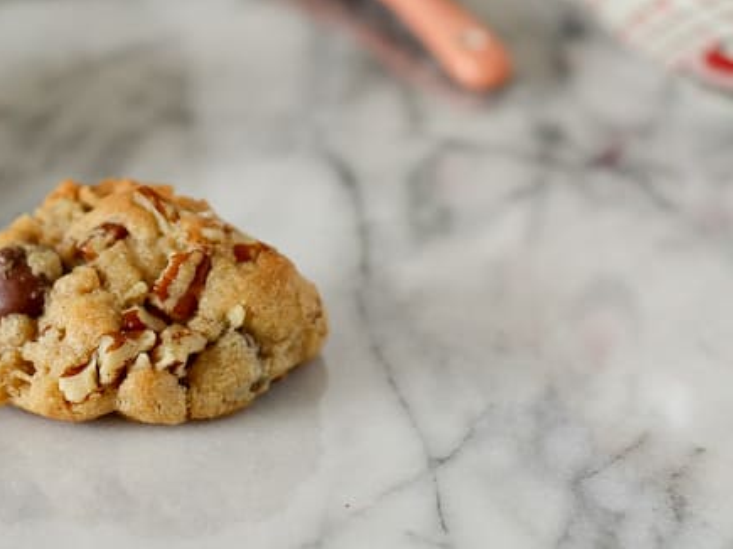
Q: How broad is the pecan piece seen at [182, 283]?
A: 0.007 metres
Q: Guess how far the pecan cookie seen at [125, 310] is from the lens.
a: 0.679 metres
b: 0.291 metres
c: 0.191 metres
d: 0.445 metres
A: d
